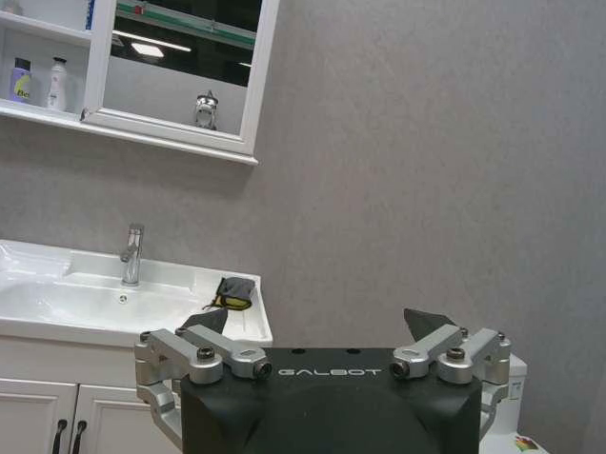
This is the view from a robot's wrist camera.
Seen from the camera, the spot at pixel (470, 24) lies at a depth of 47.1 inches.
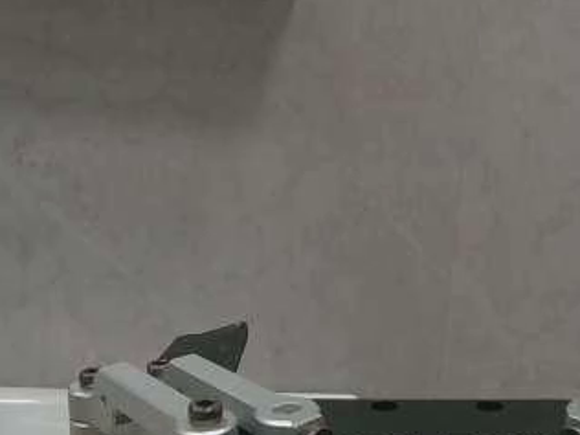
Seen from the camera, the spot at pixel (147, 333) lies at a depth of 25.3 inches.
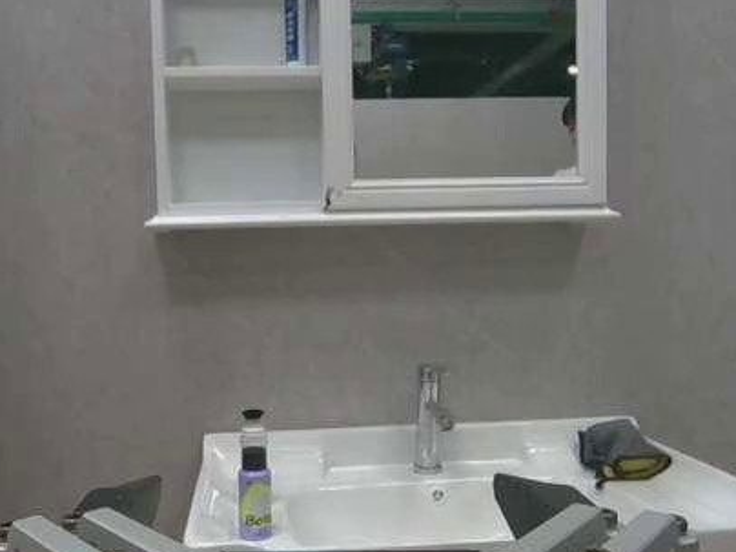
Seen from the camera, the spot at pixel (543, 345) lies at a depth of 51.3 inches.
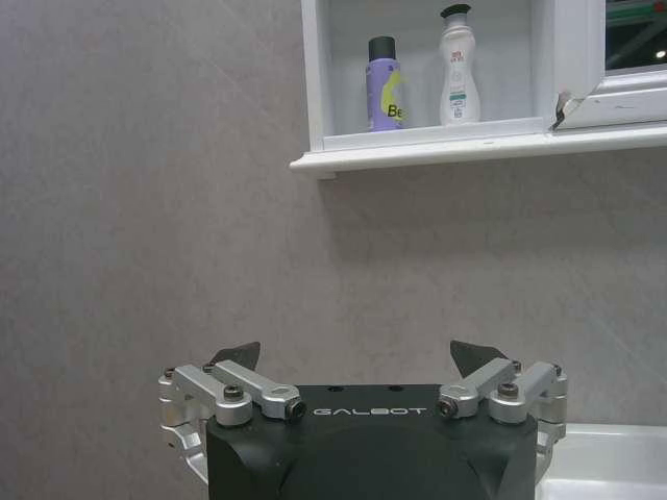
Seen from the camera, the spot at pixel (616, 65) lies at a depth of 18.1 inches.
